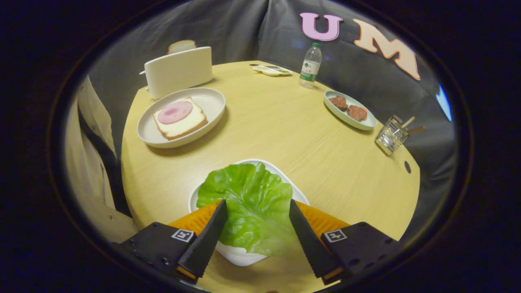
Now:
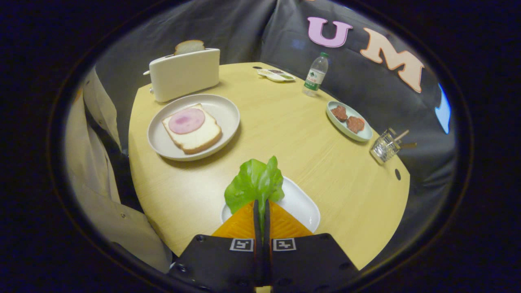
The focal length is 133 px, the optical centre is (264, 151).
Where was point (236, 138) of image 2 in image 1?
[221, 125]
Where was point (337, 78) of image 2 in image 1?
[335, 70]
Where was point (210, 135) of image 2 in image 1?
[194, 123]
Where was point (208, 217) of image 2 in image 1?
[183, 204]
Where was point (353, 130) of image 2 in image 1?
[355, 118]
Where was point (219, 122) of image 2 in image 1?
[205, 111]
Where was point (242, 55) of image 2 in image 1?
[240, 55]
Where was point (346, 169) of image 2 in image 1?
[349, 159]
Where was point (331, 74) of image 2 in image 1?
[329, 67]
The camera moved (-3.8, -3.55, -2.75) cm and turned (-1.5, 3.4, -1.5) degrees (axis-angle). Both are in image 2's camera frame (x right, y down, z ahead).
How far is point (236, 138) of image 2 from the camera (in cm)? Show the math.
Same point in image 1: (221, 125)
Lens distortion: small
Without the rotation = (221, 125) rotated by (1.5, -3.4, 1.5) degrees = (213, 120)
Parallax in x = 213 - 236 = -23 px
Pixels from centre = 213 - 264 = -51 px
Depth = (focal length · move right - pixels from centre · move ahead) / parallax = (133 · (-3.8) - (-51) · (-2.75)) / (-23) = (-505.4 - 140.25) / (-23) = -645.65 / (-23) = 28.1 cm
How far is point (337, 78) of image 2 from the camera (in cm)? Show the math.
Same point in image 1: (335, 70)
Lens distortion: too large to triangulate
Estimated depth ≈ 52.1 cm
